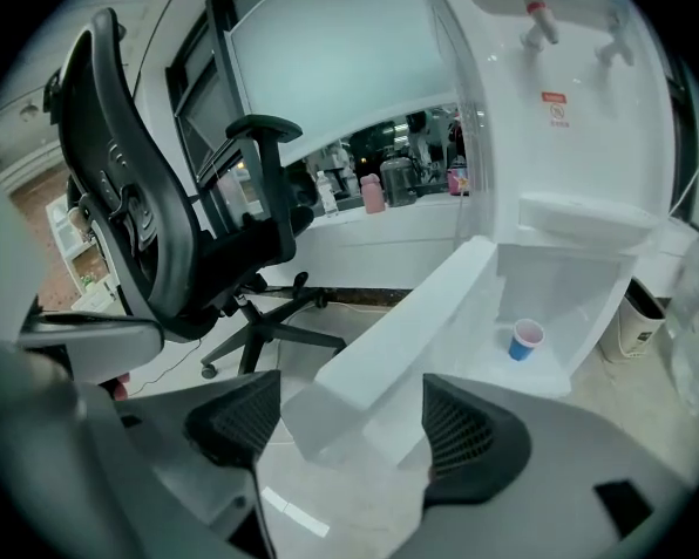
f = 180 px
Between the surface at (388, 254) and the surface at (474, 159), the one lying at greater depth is the surface at (388, 254).
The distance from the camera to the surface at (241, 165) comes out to 1176 millimeters.
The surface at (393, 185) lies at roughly 602 millimeters from the camera.
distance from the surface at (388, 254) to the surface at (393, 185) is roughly 263 millimeters
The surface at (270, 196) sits 353 millimeters from the camera.
